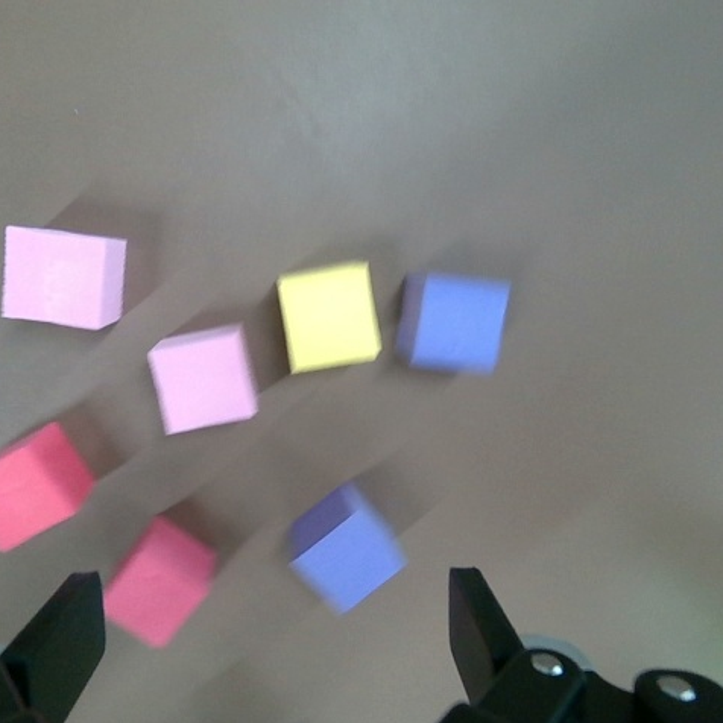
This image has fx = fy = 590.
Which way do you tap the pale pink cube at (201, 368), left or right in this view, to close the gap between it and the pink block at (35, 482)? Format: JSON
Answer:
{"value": "left"}
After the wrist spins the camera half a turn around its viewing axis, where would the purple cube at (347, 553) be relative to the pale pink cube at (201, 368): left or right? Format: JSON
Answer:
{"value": "left"}
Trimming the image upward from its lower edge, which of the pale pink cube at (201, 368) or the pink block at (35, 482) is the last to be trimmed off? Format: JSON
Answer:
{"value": "the pale pink cube"}
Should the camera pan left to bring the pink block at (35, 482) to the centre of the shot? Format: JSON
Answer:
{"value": "yes"}
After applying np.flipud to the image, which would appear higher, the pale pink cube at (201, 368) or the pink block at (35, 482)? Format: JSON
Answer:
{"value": "the pink block"}
